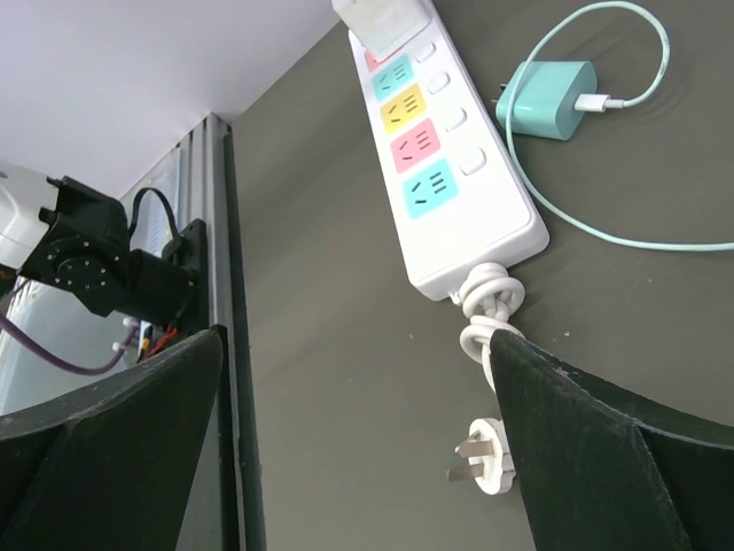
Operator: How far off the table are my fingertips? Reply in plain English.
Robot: The drop is 120 millimetres.
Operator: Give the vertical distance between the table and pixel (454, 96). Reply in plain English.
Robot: Its height is 30 millimetres.
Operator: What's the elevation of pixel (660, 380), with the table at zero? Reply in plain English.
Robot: It's 0 millimetres up.
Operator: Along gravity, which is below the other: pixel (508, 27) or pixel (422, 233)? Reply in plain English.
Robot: It's pixel (508, 27).
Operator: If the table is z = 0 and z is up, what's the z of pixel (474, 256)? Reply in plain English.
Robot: Its height is 29 millimetres.
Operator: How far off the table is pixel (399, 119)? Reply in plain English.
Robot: Its height is 30 millimetres.
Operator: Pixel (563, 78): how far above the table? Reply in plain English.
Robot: Its height is 27 millimetres.
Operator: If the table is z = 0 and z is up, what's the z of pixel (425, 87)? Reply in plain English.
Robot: Its height is 30 millimetres.
